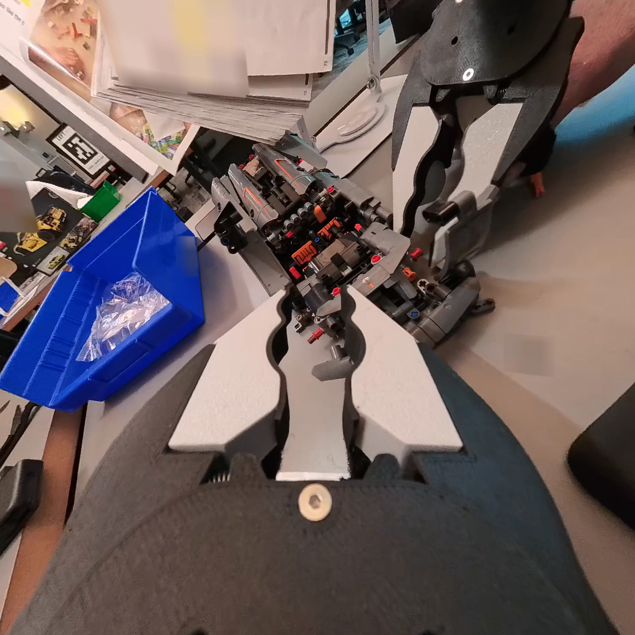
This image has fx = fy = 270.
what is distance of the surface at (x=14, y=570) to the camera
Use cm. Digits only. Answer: 22
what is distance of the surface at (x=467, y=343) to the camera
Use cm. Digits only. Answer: 17
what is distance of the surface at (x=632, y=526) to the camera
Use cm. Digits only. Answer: 10
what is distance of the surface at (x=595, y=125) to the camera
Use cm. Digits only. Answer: 21
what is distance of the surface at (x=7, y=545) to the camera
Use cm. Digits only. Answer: 24
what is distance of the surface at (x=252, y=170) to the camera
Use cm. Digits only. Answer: 27
